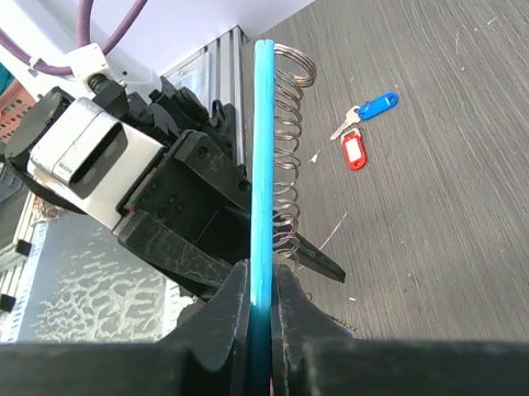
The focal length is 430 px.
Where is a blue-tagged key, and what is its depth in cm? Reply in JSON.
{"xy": [387, 100], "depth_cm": 49.8}
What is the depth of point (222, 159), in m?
0.250
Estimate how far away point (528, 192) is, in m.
0.364
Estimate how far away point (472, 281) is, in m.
0.356
